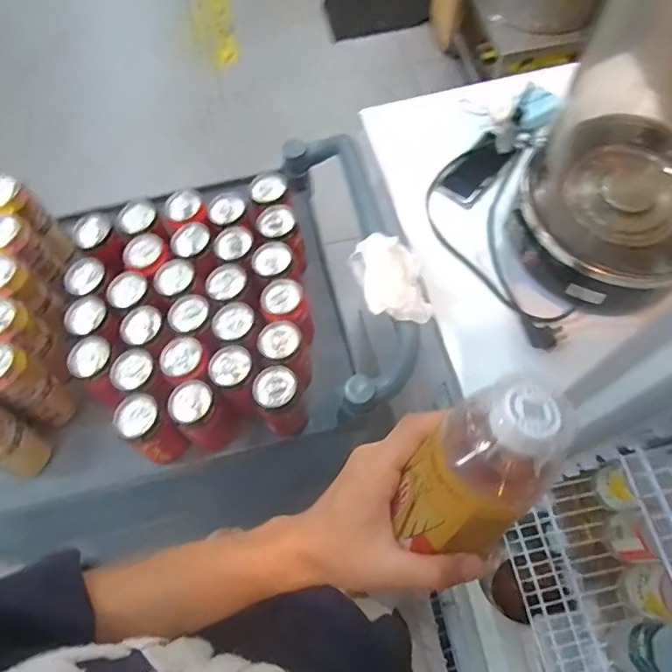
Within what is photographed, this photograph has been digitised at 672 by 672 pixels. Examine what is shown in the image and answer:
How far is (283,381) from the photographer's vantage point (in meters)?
0.684

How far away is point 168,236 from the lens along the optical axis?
2.567ft

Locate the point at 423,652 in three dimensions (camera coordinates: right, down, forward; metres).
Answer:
(0.224, 0.814, 1.365)

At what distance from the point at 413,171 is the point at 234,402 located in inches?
21.94

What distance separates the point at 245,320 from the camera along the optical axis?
728 millimetres

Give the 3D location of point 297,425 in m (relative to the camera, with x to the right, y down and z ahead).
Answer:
(-0.055, 0.130, 0.769)

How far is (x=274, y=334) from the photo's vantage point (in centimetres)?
71.0

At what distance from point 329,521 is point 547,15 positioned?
1.978 meters

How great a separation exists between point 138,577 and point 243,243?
19.83 inches

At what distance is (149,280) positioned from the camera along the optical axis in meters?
0.762

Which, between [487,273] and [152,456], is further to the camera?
[487,273]

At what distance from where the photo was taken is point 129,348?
718 mm

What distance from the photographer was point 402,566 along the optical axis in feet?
1.075

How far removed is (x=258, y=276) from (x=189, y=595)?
1.491 feet

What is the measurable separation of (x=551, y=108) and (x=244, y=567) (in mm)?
722

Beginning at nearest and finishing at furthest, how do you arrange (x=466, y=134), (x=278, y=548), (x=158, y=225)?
(x=278, y=548), (x=158, y=225), (x=466, y=134)

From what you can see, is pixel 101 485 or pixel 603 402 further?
pixel 101 485

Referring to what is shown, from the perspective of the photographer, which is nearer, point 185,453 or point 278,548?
point 278,548

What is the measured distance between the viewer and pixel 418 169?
3.214 ft

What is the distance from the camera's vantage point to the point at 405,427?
1.117ft

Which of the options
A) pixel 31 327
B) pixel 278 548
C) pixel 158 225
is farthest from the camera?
pixel 158 225

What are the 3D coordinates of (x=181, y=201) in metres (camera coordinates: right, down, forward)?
(-0.239, -0.208, 0.821)

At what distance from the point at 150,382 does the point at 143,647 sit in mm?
390
